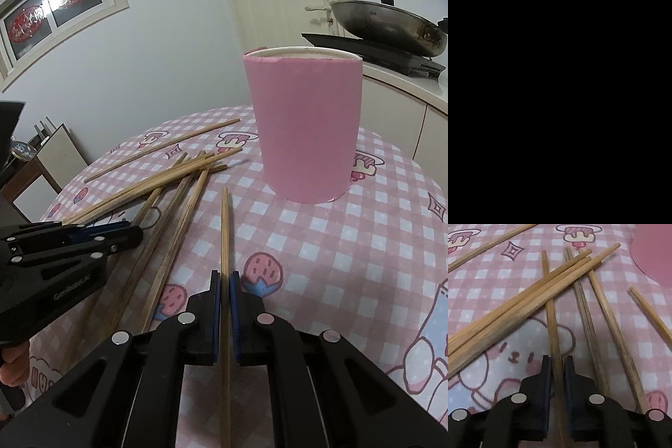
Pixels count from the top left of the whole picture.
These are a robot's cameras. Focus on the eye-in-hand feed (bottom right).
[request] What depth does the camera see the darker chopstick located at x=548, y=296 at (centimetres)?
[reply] 14.9 centimetres
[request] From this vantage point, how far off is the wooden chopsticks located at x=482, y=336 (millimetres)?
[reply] 134 millimetres
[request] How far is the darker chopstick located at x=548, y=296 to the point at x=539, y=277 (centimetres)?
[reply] 2.9 centimetres
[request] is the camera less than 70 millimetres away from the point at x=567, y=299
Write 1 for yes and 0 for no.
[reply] 0
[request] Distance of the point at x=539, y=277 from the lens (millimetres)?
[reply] 167 millimetres
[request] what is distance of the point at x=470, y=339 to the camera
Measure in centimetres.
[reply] 13.3 centimetres
